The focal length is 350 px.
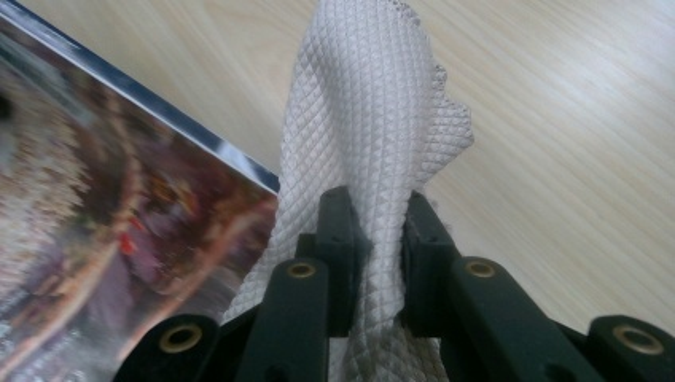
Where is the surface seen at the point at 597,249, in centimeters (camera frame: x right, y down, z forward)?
(13.2, 3.0, 17.4)

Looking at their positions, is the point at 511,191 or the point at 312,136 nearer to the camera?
the point at 312,136

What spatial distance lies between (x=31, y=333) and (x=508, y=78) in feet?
0.94

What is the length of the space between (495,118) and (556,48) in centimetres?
7.5

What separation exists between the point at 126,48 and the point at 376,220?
0.772ft

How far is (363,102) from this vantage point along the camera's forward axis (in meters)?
0.09

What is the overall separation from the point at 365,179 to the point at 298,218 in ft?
0.08

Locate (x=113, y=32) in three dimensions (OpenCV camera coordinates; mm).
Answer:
(-155, -109, 238)

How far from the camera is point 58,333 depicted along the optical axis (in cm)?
15.3

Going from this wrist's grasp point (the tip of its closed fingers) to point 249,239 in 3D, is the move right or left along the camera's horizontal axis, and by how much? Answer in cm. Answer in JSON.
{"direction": "left", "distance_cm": 5.0}

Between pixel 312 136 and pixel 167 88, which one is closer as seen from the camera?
pixel 312 136

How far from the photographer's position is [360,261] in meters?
0.08

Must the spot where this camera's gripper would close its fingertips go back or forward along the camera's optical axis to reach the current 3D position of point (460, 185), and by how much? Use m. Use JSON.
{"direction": "forward", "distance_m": 0.077}

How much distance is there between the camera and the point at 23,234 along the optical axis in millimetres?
167

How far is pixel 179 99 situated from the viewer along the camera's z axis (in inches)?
8.41

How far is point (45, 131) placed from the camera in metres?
0.15

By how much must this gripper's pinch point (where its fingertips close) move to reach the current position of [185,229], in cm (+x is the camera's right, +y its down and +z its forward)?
(-8.1, 1.2, 5.1)

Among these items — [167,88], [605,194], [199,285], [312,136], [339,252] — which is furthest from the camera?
[167,88]

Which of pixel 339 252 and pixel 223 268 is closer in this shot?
pixel 339 252

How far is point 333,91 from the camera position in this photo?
0.328ft

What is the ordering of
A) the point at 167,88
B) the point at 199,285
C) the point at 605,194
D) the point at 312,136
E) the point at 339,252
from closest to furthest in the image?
1. the point at 339,252
2. the point at 312,136
3. the point at 199,285
4. the point at 605,194
5. the point at 167,88

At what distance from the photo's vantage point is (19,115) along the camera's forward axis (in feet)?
0.47

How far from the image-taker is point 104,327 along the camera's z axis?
15.3 cm

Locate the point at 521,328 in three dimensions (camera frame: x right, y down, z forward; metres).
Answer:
(0.028, 0.021, 0.053)

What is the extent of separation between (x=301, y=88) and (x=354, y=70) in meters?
0.02

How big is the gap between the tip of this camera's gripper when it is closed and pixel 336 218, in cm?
3.1

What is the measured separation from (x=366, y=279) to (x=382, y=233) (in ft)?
0.04
